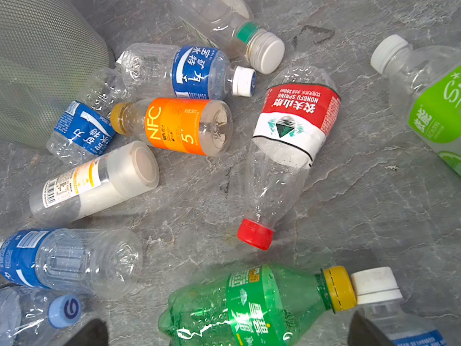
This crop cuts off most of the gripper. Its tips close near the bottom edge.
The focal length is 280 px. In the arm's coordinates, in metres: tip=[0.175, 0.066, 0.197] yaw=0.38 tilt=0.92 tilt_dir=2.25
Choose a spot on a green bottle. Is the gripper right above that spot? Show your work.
Green bottle: at (250, 314)
Going straight down, the gripper lands at: (292, 314)
Error right in the image: about -0.030 m
Error up in the image: about 0.000 m
Image right, in the arm's axes = (cos(yaw), sin(yaw)) = (cos(0.38), sin(0.38)) = (0.929, 0.371)
Image up, in the arm's axes = (-sin(yaw), cos(yaw)) = (-0.371, 0.929)
Move = error right * image right + error up * image up = -0.030 * (0.929, 0.371) + 0.000 * (-0.371, 0.929) = (-0.028, -0.011) m
Target = tip + move = (0.175, 0.066) + (-0.028, -0.011) = (0.147, 0.055) m
Length of the move = sqrt((-0.028)^2 + (-0.011)^2) = 0.030 m
Lined up (within 0.02 m)? 0.030 >= 0.02, so no
